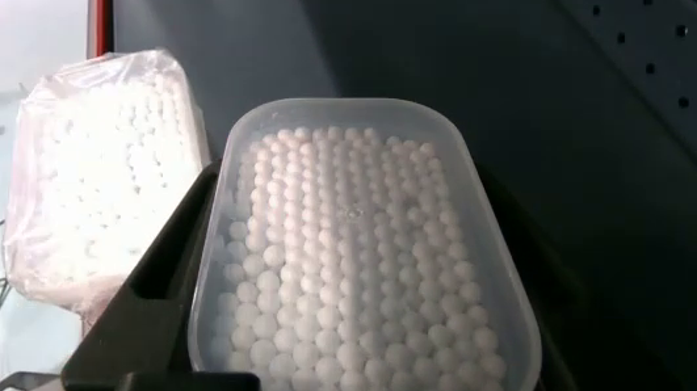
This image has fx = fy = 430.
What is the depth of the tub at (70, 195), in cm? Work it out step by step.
Actual size ≈ 9.3 cm
Endpoints: (9, 282), (170, 53)
Size in the image = sqrt((170 - 9)^2 + (282 - 53)^2) = 280 px
Distance from the camera = focal length * actual size / size in the image = 430 * 9.3 / 280 = 14.3 cm
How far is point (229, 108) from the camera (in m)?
0.262
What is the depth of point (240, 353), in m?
0.081
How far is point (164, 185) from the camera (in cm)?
13.9
